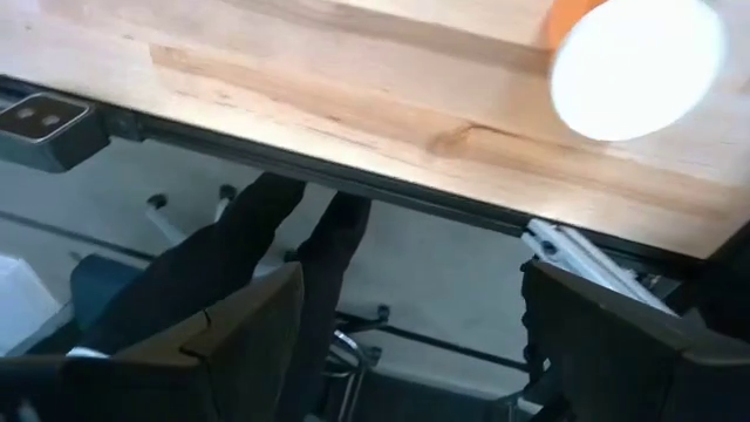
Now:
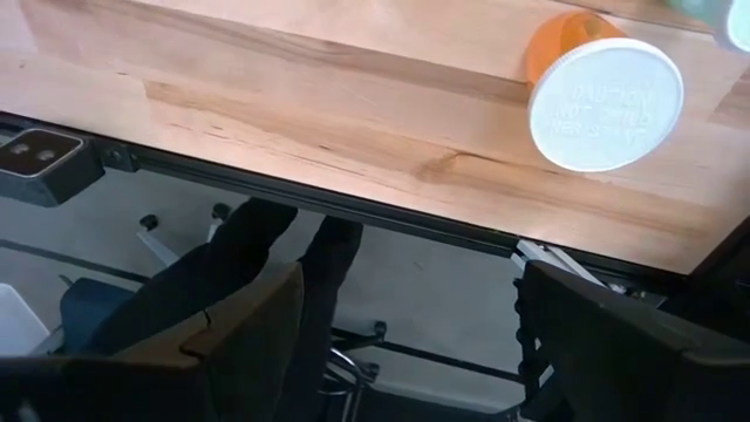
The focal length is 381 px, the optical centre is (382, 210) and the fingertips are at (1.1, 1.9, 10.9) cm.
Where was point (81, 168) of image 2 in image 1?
[86, 134]
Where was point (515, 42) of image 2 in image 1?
[533, 6]
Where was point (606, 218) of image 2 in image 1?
[623, 197]
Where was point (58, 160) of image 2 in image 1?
[63, 125]
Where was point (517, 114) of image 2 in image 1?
[535, 85]
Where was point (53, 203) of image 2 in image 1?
[58, 169]
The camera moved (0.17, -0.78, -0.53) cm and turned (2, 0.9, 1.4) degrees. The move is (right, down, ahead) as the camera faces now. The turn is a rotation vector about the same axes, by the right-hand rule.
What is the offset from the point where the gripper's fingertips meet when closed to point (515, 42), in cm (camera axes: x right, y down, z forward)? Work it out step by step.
Same point in image 1: (533, 6)
Lens distortion: small
With the camera's turn undone = (533, 6) rotated by (-2, -0.9, -1.4) degrees = (519, 20)
Disparity in y = 20 - 42 = -22 px
Pixels from centre = 20 - 210 = -190 px
Depth = (focal length * move down - pixels from centre * move ahead) / disparity = (381 * (-0.78) - (-190) * (-0.53)) / (-22) = (-297.18 - 100.7) / (-22) = -397.88 / (-22) = 18.1 cm
Right of the camera = (x - centre x) * depth / focal length = (515 - 382) * 18.1 / 381 = 6.3 cm
Down from the camera = (y - centre y) * depth / focal length = (42 - 210) * 18.1 / 381 = -8.0 cm
Offset = (right, down, depth) - fingertips = (6.3, -8.0, 18.1) - (1.1, 1.9, 10.9) = (5.2, -9.9, 7.2) cm
Would closing now pinch that exact spot? no
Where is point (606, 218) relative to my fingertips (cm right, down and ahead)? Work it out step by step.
Same point in image 1: (623, 197)
Lens distortion: small
With the camera's turn undone = (623, 197) rotated by (-2, -0.9, -1.4) degrees = (614, 205)
Disparity in y = 205 - 218 = -13 px
Pixels from centre = 205 - 210 = -5 px
Depth = (focal length * move down - pixels from centre * move ahead) / disparity = (381 * (-0.78) - (-5) * (-0.53)) / (-13) = (-297.18 - 2.65) / (-13) = -299.83 / (-13) = 23.1 cm
Right of the camera = (x - centre x) * depth / focal length = (606 - 382) * 23.1 / 381 = 13.6 cm
Down from the camera = (y - centre y) * depth / focal length = (218 - 210) * 23.1 / 381 = 0.5 cm
Offset = (right, down, depth) - fingertips = (13.6, 0.5, 23.1) - (1.1, 1.9, 10.9) = (12.5, -1.4, 12.2) cm
Would closing now pinch that exact spot? no
